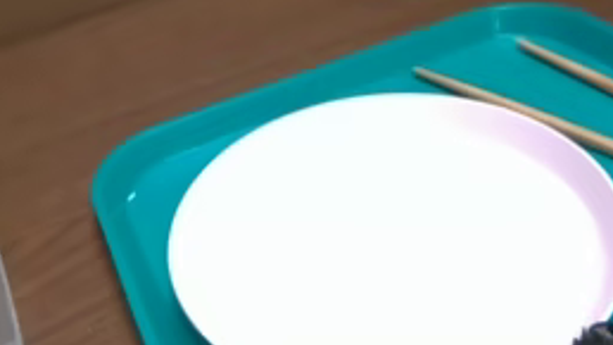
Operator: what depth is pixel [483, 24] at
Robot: 481 millimetres
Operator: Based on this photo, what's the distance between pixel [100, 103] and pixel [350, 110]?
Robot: 174 millimetres
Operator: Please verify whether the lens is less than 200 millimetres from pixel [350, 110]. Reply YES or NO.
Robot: NO
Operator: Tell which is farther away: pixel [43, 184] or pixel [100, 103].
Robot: pixel [100, 103]
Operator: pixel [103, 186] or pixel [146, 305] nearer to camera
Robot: pixel [146, 305]
